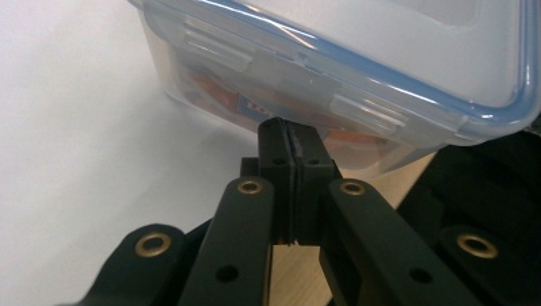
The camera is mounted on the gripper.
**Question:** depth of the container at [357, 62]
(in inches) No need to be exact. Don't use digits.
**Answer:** three inches

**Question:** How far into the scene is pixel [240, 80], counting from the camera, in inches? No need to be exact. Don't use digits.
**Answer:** four inches

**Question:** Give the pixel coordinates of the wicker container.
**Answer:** not in view

